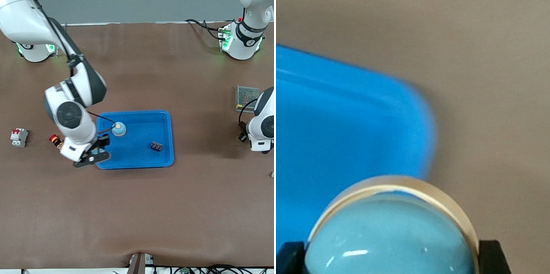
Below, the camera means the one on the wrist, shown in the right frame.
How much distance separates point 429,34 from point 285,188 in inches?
5.50

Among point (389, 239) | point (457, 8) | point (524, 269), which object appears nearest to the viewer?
point (389, 239)

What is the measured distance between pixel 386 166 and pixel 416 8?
0.100m

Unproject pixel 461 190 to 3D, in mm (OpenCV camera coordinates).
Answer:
(32, 36, 291)

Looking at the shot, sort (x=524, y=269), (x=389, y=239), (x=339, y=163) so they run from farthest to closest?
(x=524, y=269)
(x=339, y=163)
(x=389, y=239)

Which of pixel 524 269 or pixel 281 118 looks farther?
pixel 524 269

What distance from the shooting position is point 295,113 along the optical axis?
27.7 centimetres

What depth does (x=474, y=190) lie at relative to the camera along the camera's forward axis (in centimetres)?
29.1

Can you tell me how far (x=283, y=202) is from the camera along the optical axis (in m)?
0.294

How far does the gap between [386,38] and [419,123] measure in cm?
6.0

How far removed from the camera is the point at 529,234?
0.298 metres

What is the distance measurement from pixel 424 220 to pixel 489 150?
0.155 m

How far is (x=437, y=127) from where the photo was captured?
11.03 inches

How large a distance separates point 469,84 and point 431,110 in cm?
3.0

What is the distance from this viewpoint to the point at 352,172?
0.286 metres

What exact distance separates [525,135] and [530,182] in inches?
1.31

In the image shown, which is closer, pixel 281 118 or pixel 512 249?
pixel 281 118

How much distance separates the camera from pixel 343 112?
0.906 feet

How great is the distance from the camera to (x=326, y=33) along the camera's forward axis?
267 mm

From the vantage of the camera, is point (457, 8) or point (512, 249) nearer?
point (457, 8)

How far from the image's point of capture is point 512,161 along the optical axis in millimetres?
285

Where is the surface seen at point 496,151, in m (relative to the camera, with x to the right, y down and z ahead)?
(0.055, 0.009, 0.284)

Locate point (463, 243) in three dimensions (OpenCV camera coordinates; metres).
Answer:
(0.016, 0.034, 0.140)
